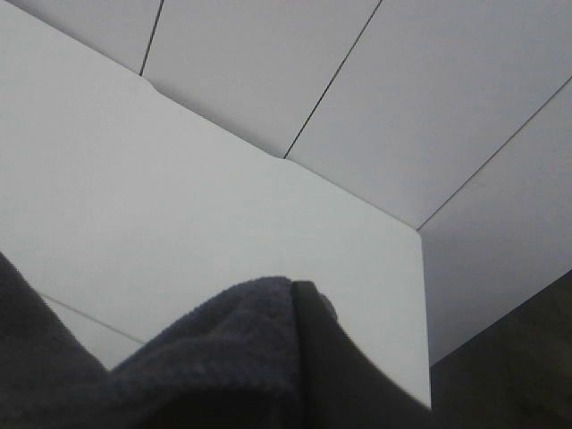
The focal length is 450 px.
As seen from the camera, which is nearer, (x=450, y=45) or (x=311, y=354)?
(x=311, y=354)

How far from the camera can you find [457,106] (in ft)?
2.432

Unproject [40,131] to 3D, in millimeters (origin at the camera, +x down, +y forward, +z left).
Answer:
(-105, 702, 381)

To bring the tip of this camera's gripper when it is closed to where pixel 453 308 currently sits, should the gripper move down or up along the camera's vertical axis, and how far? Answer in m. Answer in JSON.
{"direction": "down", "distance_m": 0.210}

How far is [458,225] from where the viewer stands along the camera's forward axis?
87.3 centimetres

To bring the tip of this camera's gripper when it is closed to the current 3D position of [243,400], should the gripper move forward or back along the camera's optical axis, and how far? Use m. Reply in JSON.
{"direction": "back", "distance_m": 0.054}

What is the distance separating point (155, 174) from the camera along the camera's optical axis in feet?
2.415

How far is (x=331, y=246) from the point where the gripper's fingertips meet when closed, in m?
0.684

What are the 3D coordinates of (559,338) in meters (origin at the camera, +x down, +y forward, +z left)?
(0.637, 2.067, -1.254)

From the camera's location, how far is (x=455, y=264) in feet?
3.032

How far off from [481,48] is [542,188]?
275 mm

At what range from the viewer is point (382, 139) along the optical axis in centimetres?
81.5

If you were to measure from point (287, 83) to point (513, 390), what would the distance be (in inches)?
62.61

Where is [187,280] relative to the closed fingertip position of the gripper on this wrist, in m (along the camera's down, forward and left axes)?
(0.083, 0.509, 0.139)

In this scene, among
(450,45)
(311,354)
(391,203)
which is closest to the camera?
(311,354)

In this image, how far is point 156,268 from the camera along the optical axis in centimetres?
62.3

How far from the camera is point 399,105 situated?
767 millimetres

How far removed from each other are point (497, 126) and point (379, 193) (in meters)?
0.243

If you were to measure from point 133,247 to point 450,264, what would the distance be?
631 millimetres

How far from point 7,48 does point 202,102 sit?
1.118 ft

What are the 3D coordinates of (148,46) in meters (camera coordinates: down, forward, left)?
(-0.285, 0.841, 0.256)

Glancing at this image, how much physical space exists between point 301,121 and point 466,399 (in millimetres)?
1320

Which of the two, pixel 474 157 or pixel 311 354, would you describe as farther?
pixel 474 157

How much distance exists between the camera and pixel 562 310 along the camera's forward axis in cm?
221.9

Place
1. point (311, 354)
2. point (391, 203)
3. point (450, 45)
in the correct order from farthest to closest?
1. point (391, 203)
2. point (450, 45)
3. point (311, 354)

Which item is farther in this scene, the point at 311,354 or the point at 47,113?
the point at 47,113

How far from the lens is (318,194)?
87.9cm
